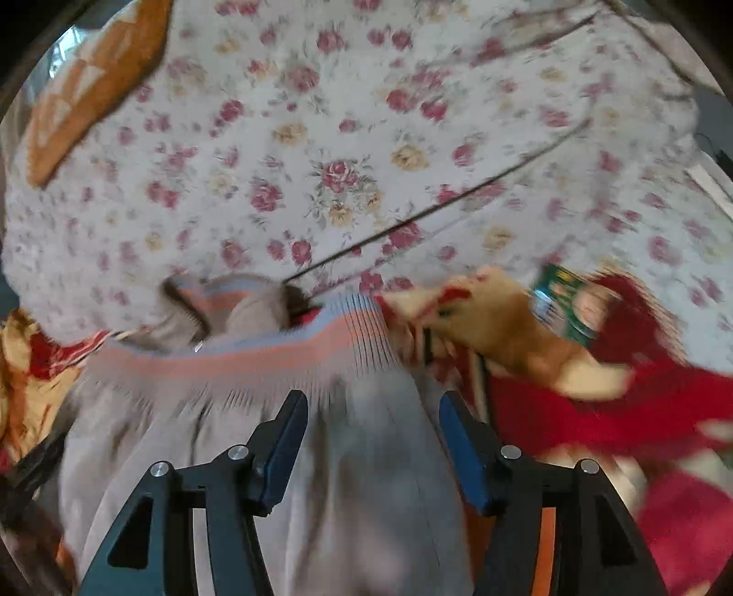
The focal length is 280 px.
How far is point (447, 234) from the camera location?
211mm

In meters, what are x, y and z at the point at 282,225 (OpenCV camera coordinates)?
(-0.070, -0.081, 0.214)

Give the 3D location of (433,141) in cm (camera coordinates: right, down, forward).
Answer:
(5.0, -14.2, 18.2)

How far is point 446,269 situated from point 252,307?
158 mm

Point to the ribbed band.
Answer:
[257,353]

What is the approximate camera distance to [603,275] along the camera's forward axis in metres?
0.176

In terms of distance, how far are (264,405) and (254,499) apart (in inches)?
4.09

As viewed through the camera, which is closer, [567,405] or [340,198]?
[567,405]

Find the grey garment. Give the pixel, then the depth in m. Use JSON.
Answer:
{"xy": [366, 481], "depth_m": 0.111}

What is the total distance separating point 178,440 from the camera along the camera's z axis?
0.147m

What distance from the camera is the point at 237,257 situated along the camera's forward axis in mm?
226

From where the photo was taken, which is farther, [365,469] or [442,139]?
[442,139]

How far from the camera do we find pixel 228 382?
0.175m

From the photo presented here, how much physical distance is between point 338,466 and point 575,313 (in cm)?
19.7

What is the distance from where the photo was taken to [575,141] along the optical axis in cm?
15.7

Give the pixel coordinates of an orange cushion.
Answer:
[92,87]

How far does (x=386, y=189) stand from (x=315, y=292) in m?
0.106

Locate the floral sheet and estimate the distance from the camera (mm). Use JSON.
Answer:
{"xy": [320, 137], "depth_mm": 188}

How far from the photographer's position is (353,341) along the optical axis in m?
0.151

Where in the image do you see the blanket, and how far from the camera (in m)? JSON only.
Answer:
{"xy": [595, 421], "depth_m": 0.133}

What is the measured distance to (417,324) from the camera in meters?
0.215

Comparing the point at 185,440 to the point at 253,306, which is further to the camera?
the point at 253,306
